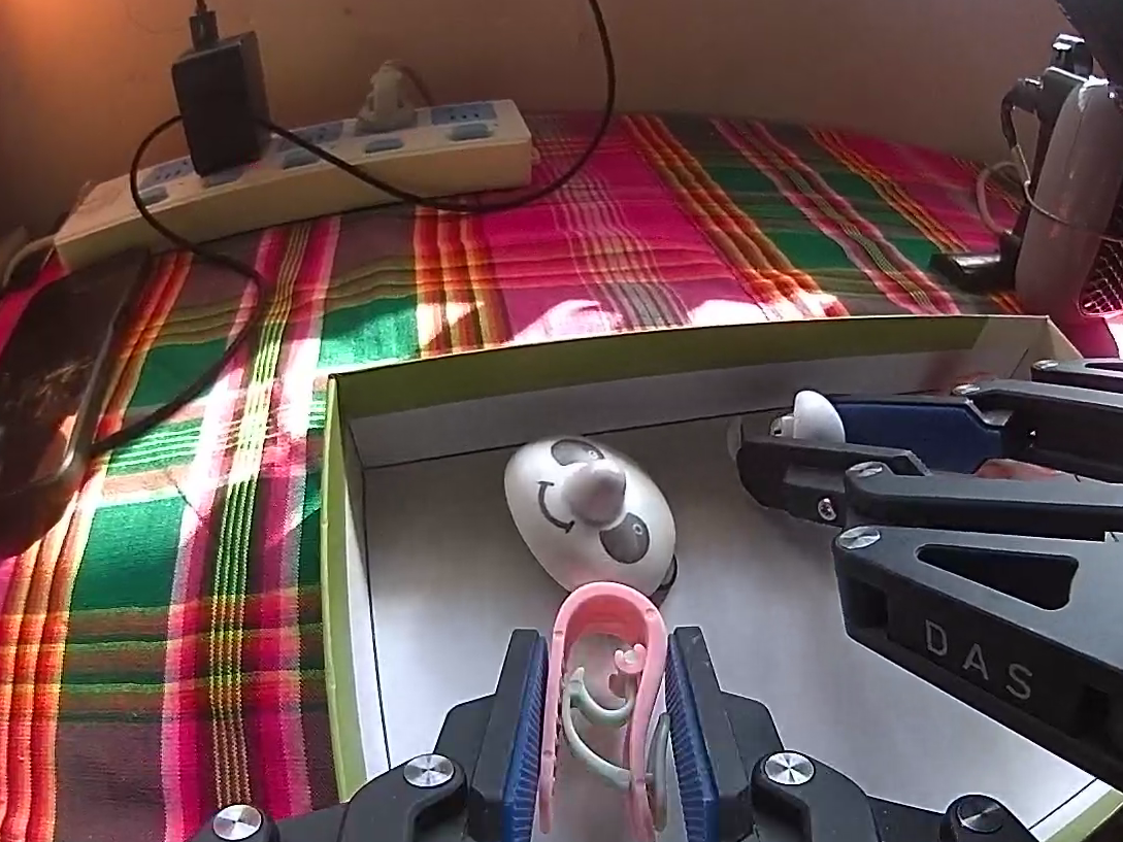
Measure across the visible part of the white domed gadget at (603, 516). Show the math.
Real size ~ 3.8 cm
Opposite edges: (508, 506), (673, 524)
Apparent size = sqrt((673 - 508)**2 + (524 - 506)**2) = 166 px
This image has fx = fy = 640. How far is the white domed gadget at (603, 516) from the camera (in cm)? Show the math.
Depth = focal length * real size / apparent size = 640 * 3.8 / 166 = 14.7 cm
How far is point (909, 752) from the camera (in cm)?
12.8
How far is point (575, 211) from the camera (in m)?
0.27
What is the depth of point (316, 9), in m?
0.27
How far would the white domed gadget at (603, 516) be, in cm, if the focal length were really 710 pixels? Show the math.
Depth = focal length * real size / apparent size = 710 * 3.8 / 166 = 16.3 cm
